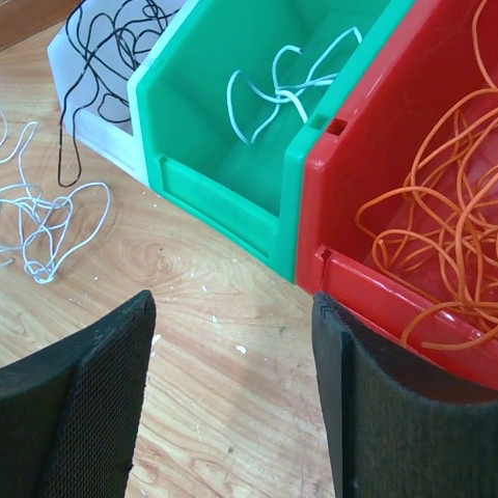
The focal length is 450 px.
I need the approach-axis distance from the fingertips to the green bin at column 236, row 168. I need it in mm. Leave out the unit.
142
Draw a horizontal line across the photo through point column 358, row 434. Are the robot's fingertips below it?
no
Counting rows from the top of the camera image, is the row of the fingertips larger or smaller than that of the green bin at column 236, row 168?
larger
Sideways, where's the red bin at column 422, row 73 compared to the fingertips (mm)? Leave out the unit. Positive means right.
+75
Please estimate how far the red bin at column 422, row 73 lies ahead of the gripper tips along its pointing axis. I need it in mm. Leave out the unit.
88
